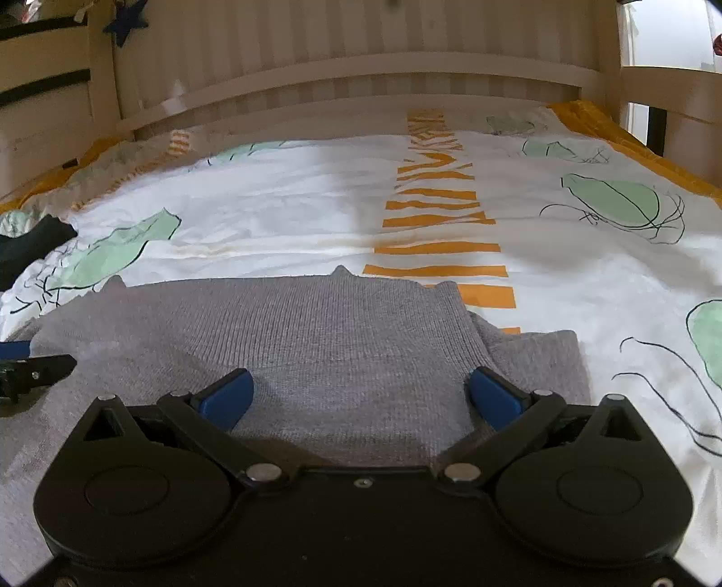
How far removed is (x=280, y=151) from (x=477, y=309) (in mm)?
541

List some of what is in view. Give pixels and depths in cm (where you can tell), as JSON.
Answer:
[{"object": "folded sleeve", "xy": [542, 357], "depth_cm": 13.6}, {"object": "dark garment", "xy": [27, 244]}, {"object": "wooden headboard", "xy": [361, 90], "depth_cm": 90.7}, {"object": "white cover", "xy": [293, 217], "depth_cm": 33.7}]

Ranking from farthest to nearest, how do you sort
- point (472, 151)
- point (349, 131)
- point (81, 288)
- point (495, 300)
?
point (349, 131) > point (472, 151) > point (81, 288) > point (495, 300)

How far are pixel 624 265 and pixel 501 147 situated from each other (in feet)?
1.335

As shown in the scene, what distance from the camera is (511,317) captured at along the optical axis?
0.567ft

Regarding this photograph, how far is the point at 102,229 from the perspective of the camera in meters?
0.456

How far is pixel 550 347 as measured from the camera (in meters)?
0.140

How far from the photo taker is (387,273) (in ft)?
0.744

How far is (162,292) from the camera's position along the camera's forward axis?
0.170 metres

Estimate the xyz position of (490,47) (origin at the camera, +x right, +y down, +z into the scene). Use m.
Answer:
(0.375, -0.752, 0.755)

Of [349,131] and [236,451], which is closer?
[236,451]

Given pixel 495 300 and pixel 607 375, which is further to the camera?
pixel 495 300

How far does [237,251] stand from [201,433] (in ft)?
0.794

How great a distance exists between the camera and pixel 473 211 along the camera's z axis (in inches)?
11.75

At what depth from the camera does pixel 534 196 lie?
12.27 inches

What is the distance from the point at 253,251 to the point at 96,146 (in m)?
1.295

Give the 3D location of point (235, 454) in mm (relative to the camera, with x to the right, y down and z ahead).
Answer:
(-27, 33, 61)

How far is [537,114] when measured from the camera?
71.3 cm
